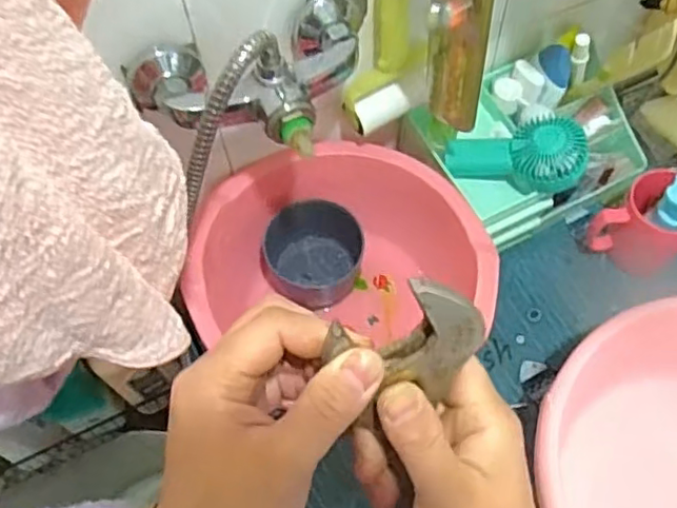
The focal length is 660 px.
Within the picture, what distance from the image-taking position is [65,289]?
12.84 inches

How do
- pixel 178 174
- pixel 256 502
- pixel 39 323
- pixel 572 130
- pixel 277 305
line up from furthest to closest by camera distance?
pixel 572 130, pixel 178 174, pixel 39 323, pixel 277 305, pixel 256 502

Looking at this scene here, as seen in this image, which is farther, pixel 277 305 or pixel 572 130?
pixel 572 130

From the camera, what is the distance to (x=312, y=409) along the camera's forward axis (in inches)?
9.58

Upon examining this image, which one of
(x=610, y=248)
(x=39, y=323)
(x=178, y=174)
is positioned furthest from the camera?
(x=610, y=248)

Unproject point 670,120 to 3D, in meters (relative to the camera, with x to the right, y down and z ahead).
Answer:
(0.437, -0.176, 0.852)

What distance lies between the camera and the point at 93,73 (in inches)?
11.84

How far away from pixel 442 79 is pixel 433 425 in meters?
0.374

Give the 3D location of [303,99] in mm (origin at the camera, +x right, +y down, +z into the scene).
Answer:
(-27, -121, 521)

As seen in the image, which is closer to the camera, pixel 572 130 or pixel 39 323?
pixel 39 323

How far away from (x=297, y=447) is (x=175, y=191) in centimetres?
21.3

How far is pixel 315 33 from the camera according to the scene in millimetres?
560

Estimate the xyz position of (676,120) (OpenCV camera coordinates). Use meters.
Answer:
(0.446, -0.176, 0.852)

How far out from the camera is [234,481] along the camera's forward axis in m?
0.242

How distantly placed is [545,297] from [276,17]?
1.366ft

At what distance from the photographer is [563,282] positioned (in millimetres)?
740

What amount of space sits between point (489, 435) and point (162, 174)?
230mm

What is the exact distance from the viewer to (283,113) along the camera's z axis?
504 mm

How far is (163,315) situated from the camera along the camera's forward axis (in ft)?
1.303

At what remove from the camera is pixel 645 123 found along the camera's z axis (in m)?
0.850

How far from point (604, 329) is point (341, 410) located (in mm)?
422

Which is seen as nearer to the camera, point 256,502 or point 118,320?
point 256,502

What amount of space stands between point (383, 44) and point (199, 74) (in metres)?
0.173
